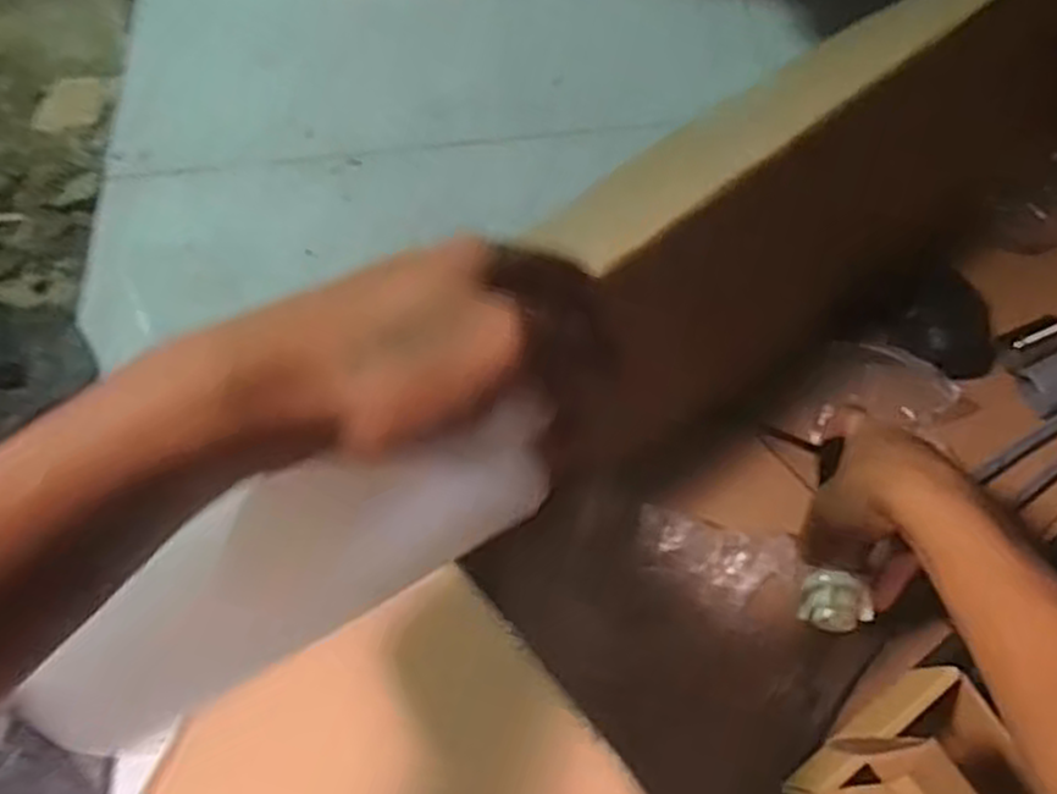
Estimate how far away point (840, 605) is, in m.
0.529
